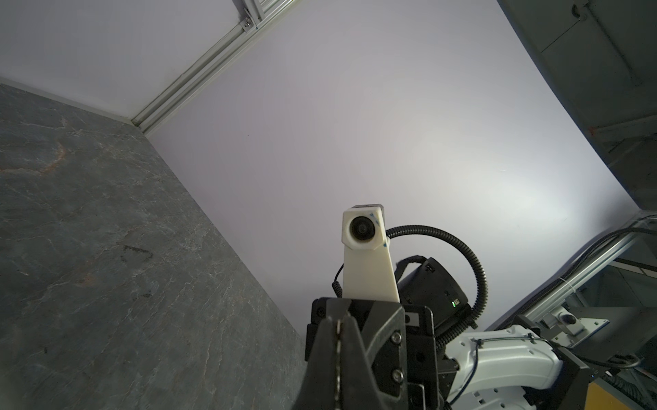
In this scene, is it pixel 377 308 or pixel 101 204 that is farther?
pixel 101 204

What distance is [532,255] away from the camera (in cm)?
66.3

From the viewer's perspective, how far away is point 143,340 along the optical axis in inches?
10.73

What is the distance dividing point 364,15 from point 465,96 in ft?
1.11

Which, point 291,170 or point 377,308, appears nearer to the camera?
point 377,308

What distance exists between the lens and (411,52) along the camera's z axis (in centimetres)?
62.2

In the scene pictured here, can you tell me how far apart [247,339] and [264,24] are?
0.68 meters

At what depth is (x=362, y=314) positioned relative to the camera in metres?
0.18

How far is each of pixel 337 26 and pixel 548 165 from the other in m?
0.69

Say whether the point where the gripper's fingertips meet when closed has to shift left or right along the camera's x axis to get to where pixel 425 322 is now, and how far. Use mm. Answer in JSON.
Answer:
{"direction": "right", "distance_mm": 74}

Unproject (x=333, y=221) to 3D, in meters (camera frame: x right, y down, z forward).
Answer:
(0.001, 0.052, 0.642)

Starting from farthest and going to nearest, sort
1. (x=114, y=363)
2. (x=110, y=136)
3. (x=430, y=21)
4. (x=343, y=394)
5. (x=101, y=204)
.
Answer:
(x=430, y=21) → (x=110, y=136) → (x=101, y=204) → (x=114, y=363) → (x=343, y=394)

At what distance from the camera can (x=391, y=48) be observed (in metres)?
0.62

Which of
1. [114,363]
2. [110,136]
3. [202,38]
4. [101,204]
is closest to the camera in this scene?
[114,363]

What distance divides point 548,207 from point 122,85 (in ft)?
3.62

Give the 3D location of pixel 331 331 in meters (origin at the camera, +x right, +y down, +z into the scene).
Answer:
(0.000, 0.043, 0.083)

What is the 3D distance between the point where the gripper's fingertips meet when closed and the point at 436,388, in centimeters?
12.4

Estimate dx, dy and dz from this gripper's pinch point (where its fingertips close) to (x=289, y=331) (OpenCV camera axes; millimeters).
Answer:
(-103, 241, 461)

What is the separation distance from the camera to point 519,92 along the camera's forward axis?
2.097 ft

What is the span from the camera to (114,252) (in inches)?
12.16

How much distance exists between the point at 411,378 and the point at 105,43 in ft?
2.14

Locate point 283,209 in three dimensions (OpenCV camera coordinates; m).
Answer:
(-0.133, 0.021, 0.631)

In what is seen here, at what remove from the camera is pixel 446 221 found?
653mm

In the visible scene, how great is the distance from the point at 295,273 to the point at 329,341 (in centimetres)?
58.9

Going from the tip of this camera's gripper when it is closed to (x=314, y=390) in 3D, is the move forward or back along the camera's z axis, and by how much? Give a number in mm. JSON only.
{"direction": "back", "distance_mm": 34}

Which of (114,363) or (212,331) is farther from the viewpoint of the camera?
(212,331)

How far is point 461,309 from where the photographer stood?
233mm
